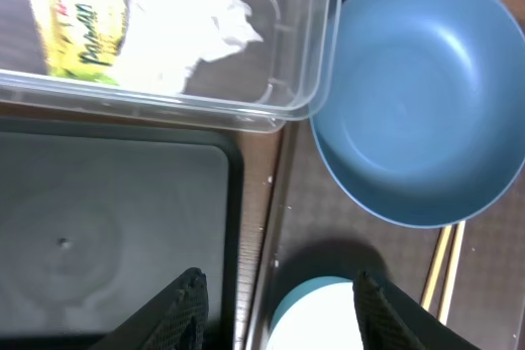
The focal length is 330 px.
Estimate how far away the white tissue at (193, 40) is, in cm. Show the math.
Actual span ≈ 10.5 cm
Edge pixels: (124, 40), (260, 40)
Span in pixels = 260 - 124 = 136 px
Distance from the camera = focal length * actual span / span in pixels = 330 * 10.5 / 136 = 25.5 cm
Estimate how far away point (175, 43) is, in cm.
24.3
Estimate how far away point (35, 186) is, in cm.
24.7
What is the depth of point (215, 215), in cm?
27.4
